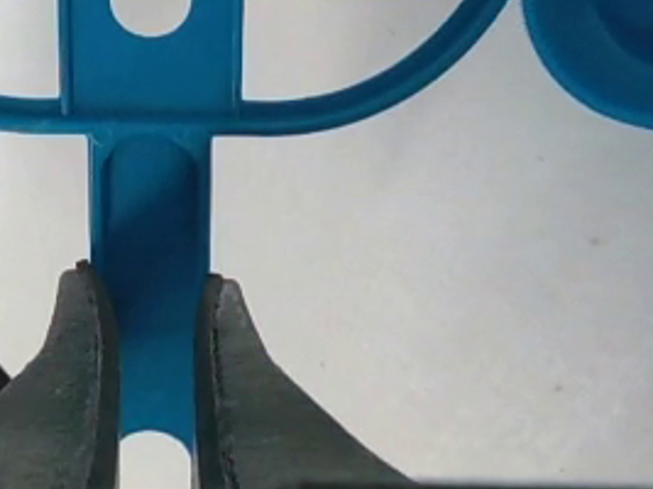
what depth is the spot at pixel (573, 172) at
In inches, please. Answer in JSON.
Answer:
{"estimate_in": 9.3}
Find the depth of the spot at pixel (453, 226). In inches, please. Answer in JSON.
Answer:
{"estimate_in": 10.1}
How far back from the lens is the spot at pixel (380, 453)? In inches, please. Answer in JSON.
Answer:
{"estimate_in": 11.3}
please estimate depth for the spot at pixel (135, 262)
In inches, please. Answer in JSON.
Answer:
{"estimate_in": 5.2}
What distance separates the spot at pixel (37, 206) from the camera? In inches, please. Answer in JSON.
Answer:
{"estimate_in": 13.5}
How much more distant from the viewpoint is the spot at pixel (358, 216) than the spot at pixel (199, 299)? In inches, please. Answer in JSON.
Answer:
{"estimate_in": 5.5}
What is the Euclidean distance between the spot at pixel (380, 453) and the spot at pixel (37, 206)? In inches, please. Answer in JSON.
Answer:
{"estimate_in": 6.0}
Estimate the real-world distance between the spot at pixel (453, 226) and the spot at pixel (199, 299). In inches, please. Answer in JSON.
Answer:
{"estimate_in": 5.3}
